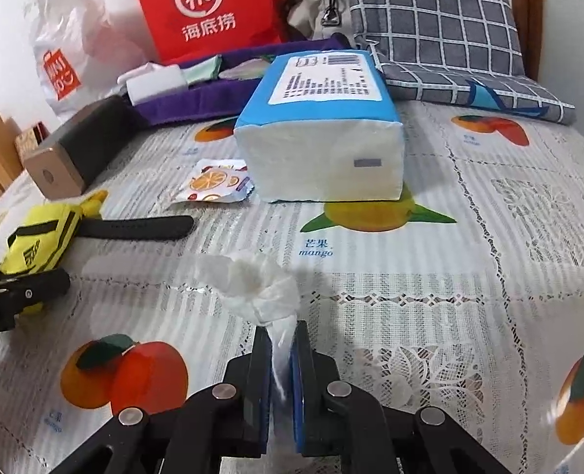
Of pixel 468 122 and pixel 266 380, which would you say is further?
pixel 468 122

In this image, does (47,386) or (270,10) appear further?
(270,10)

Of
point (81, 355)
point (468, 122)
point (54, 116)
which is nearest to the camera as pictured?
point (81, 355)

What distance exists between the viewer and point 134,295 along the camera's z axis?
5.98 inches

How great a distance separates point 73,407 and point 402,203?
0.219 metres

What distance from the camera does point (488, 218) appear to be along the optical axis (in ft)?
0.504

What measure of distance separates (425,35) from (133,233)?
1.405ft

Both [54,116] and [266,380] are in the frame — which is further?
[54,116]

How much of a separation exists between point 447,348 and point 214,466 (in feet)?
0.334

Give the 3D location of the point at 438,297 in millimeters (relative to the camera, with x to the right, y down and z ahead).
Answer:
(68, 27, 125)

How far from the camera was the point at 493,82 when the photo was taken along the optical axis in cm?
25.9

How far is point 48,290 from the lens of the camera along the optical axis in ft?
0.458

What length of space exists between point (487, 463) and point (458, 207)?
15.2 cm

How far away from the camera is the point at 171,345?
128 mm

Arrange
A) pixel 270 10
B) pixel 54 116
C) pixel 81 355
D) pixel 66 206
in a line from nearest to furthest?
pixel 81 355
pixel 66 206
pixel 270 10
pixel 54 116

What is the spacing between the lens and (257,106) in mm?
162

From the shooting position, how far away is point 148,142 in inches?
11.80

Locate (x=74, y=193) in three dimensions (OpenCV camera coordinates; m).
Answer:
(-0.227, -0.050, 0.254)

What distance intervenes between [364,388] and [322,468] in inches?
1.40

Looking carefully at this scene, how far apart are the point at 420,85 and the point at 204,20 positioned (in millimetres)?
370

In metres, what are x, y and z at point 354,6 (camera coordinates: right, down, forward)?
(0.086, -0.312, 0.310)

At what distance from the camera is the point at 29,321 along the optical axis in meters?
0.148

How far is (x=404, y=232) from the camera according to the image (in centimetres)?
15.5
